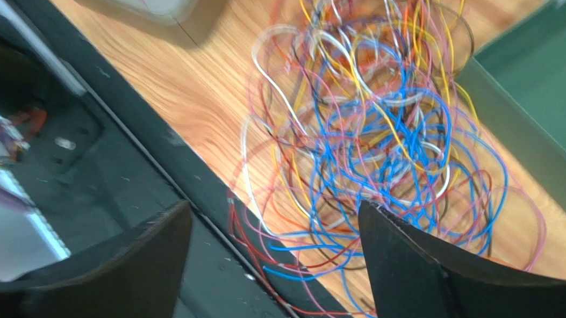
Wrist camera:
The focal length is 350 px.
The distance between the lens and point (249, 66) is 13.0 inches.
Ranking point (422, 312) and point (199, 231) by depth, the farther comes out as point (199, 231).
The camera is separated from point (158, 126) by 13.9 inches.
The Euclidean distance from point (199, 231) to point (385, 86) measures 8.1 inches.
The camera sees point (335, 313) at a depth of 11.3 inches.
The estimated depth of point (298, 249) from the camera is 11.6 inches.
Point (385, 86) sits 11.4 inches from the camera.
